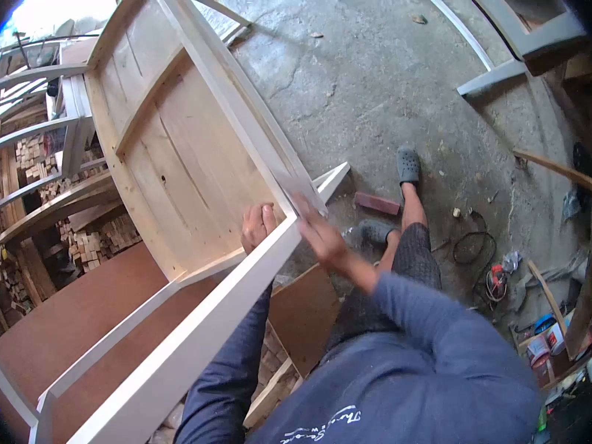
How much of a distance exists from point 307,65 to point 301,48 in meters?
0.12

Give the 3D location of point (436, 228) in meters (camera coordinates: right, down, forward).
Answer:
(0.817, 0.039, 1.141)

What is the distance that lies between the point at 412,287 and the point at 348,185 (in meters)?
0.94

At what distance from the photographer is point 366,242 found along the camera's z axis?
1279 mm

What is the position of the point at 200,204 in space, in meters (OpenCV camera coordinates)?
(-0.266, -0.049, 0.593)

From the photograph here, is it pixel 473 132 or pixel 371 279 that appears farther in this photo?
pixel 473 132

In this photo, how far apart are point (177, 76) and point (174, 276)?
0.64m

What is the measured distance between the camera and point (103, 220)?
5.050 feet

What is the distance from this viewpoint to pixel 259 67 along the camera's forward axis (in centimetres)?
112.5

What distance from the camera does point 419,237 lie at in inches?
26.31

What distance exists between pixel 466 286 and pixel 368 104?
51.69 inches

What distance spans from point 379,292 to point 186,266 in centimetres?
60.9

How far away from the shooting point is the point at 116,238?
1633 millimetres

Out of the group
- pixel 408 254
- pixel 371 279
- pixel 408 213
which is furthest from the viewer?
pixel 408 213

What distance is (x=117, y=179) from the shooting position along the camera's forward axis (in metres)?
0.62

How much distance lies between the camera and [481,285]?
1.13m

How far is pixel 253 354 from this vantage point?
1.123 feet

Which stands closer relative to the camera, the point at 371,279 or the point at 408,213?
the point at 371,279

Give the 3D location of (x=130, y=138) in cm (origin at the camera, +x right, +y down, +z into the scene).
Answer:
(-57.3, -29.2, 59.6)

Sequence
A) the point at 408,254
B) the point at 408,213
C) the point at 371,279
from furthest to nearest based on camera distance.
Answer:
the point at 408,213, the point at 408,254, the point at 371,279

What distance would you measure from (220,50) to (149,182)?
0.47m

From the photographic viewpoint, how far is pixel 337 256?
1.268 ft
